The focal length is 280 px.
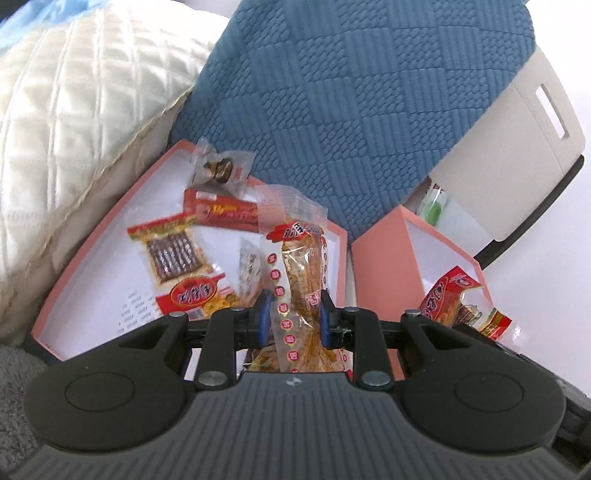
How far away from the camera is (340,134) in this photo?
36.9 cm

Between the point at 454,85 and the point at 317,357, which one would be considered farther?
the point at 454,85

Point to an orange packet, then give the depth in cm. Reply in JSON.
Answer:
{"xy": [301, 281], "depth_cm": 14.5}

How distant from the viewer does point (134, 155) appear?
0.276 m

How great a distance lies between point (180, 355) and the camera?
79 mm

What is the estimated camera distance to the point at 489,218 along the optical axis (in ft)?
1.480

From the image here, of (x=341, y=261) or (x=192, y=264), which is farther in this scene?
(x=341, y=261)

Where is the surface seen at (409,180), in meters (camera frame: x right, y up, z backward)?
(0.177, 0.085, -0.395)

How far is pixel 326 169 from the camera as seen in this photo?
412 mm

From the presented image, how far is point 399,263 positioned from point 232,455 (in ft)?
1.218

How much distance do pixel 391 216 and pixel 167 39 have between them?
45.0 cm

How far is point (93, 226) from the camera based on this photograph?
0.845 feet

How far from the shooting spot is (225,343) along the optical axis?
7.7cm

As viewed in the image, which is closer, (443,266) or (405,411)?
(405,411)

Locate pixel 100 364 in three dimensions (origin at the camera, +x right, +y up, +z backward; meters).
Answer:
(-0.052, -0.035, -0.056)

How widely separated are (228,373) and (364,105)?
0.349 meters

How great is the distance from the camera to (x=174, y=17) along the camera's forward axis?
37.5cm

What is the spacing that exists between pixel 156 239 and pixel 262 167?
19.6cm
